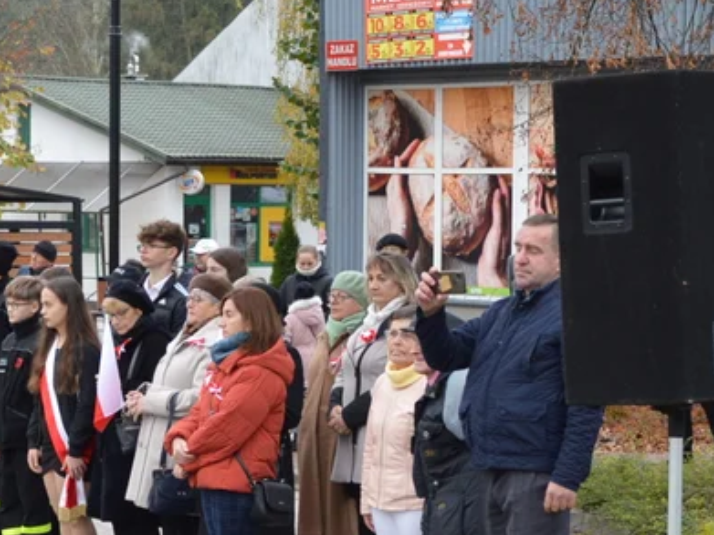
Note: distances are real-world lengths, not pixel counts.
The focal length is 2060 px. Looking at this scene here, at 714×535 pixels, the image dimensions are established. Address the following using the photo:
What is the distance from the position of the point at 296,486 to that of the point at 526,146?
1775 centimetres

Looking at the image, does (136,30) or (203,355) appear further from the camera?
(136,30)

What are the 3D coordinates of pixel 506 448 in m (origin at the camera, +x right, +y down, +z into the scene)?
(0.59, 0.72, 8.12)

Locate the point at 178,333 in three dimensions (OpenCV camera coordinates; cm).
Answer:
(-103, 38, 1179)

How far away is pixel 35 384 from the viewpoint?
1170cm

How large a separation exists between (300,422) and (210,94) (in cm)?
4810

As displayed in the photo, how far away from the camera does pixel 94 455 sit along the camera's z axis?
37.4 ft

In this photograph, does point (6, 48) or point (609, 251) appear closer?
point (609, 251)

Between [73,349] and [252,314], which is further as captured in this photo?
[73,349]

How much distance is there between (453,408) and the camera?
865 centimetres

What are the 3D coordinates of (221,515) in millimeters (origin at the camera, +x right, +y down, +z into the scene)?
(-633, 1162, 9579)

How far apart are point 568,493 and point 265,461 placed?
7.25ft

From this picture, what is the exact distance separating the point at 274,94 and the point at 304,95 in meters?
17.3

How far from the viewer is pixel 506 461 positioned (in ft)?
26.7

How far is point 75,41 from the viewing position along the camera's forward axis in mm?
72813

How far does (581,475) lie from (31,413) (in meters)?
4.74

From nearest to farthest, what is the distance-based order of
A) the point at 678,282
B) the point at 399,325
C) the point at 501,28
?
the point at 678,282 → the point at 399,325 → the point at 501,28

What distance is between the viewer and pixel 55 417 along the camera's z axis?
37.4ft

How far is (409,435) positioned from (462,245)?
2085 centimetres

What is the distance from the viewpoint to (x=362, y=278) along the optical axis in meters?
11.1

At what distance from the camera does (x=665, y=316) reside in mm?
5747

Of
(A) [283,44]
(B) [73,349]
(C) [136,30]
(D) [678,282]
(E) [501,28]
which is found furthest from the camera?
(C) [136,30]

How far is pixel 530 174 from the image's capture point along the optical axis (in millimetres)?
28840
